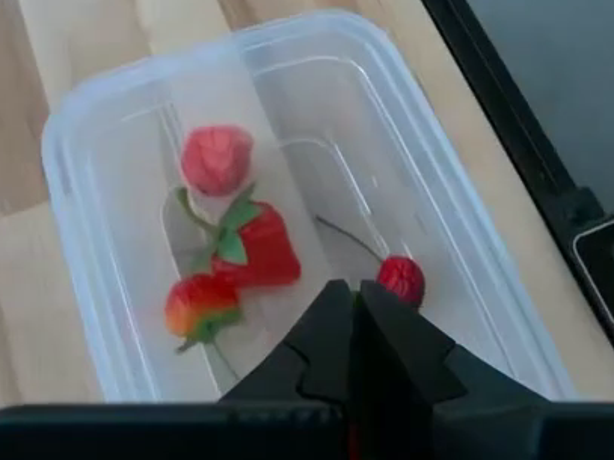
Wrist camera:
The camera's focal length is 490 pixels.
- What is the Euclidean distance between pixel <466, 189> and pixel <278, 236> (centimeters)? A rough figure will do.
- around 9 centimeters
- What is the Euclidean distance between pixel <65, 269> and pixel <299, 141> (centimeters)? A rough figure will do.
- around 11 centimeters
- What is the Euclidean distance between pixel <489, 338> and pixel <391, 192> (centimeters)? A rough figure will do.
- around 7 centimeters
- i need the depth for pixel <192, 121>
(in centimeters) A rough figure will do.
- around 22 centimeters
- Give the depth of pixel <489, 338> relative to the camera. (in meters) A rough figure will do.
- around 0.19 meters
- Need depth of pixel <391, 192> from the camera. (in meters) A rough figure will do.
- around 0.21 meters
